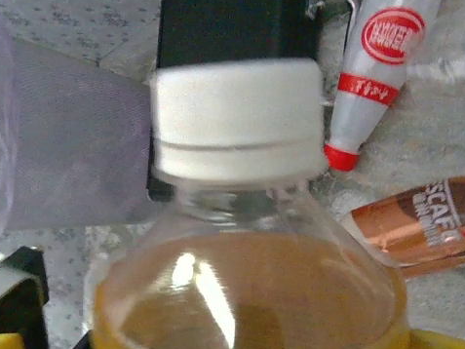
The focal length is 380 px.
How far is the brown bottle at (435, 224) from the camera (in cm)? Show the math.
Real size ~ 5.4 cm
Edges: (424, 185), (448, 267)
Size in the image = sqrt((448 - 424)**2 + (267 - 185)**2) = 85 px
Depth = focal length * real size / size in the image = 380 * 5.4 / 85 = 24.1 cm
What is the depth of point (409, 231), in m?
0.240
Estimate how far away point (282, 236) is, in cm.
8.3
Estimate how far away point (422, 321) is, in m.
0.286
